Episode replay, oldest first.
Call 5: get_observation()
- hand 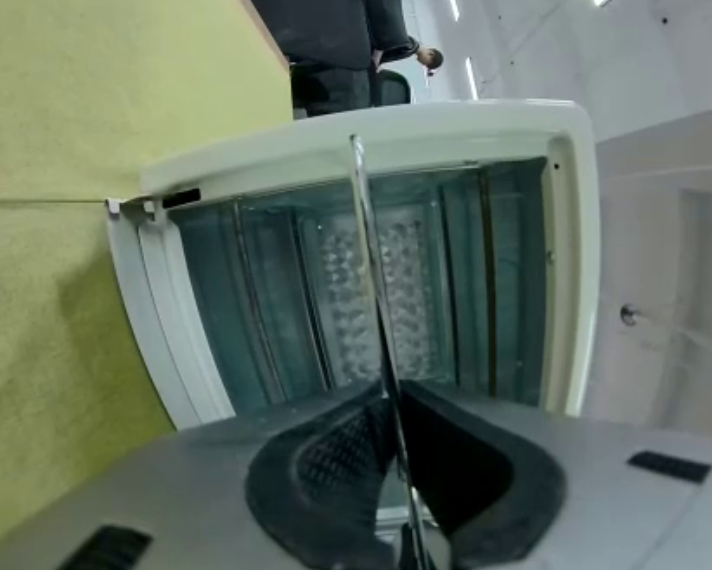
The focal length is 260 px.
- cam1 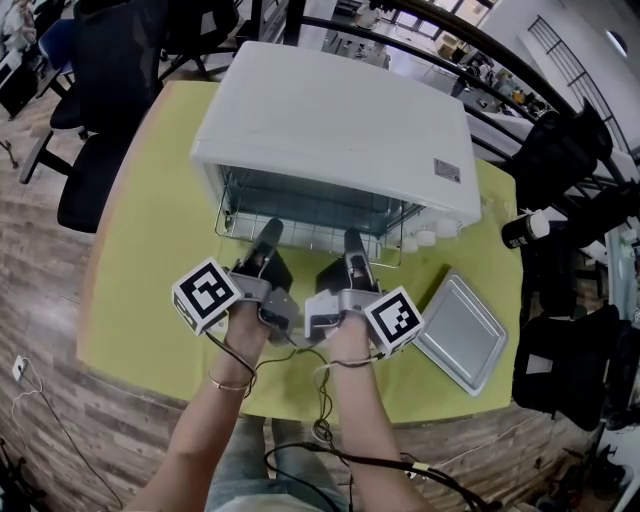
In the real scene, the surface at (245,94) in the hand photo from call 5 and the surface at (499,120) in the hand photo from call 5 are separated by 33.1 centimeters, point to point.
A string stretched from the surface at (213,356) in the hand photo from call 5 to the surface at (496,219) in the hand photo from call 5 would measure 22.1 centimeters.
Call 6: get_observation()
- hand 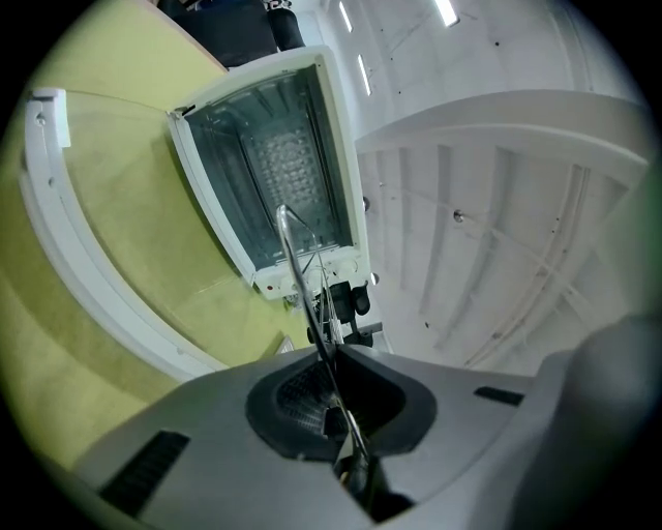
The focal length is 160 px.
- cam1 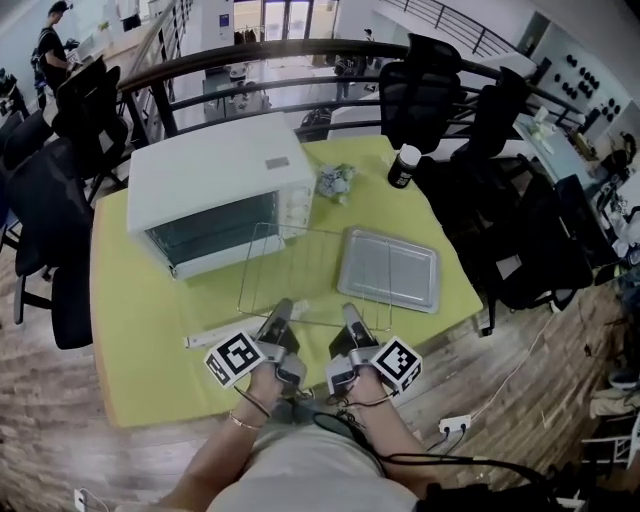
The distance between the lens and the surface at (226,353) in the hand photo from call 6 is 20.4 centimeters.
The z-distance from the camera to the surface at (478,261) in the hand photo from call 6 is 241.0 centimeters.
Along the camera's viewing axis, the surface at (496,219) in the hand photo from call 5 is 16.6 centimeters out.
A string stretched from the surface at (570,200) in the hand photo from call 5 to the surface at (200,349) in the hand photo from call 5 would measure 23.0 centimeters.
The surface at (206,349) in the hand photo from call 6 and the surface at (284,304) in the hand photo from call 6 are 35.5 centimeters apart.
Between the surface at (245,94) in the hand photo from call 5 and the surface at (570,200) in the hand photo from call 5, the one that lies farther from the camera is the surface at (245,94) in the hand photo from call 5.
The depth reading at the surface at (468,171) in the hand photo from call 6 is 202.6 centimeters.
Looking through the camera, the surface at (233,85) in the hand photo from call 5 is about 25.1 centimeters away.
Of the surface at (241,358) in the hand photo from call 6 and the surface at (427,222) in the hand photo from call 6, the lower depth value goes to the surface at (241,358) in the hand photo from call 6.
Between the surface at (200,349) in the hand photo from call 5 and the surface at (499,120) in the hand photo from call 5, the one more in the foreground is the surface at (499,120) in the hand photo from call 5.
